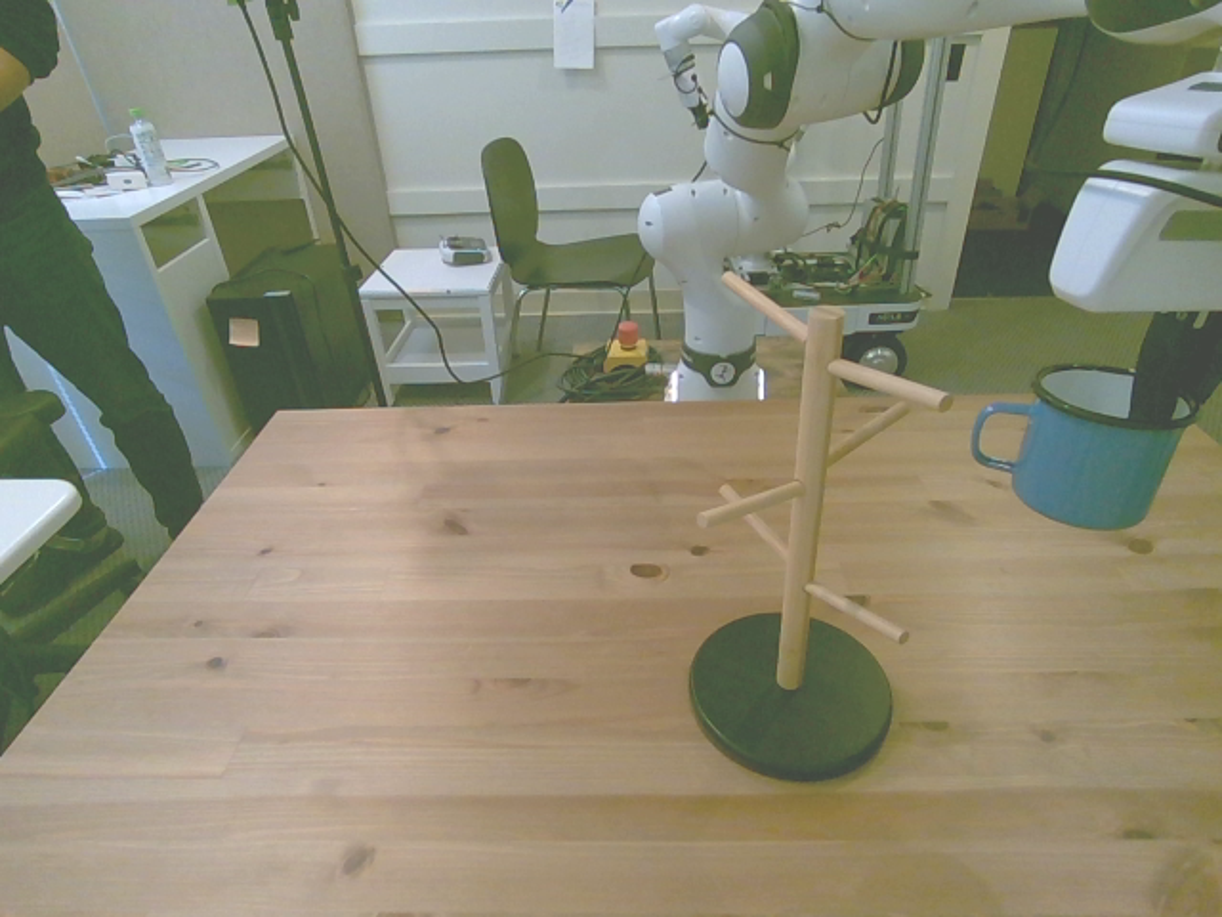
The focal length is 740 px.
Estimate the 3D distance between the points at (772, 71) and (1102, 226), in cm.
42.5
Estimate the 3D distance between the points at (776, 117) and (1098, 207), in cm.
43.0
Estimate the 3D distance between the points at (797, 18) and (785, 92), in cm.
6.4
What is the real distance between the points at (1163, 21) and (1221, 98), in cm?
8.2
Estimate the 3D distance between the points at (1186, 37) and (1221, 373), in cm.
19.5
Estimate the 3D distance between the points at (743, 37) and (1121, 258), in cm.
47.1
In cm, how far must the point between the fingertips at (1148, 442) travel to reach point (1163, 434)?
1.6
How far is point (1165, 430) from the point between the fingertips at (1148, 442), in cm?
1.8
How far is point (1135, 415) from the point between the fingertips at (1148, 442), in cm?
2.1
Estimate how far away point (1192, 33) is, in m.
0.417
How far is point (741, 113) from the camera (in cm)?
75.5
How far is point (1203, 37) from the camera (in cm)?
42.4
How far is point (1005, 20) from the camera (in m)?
0.580
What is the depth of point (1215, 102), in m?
0.351
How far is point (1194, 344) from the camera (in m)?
0.430
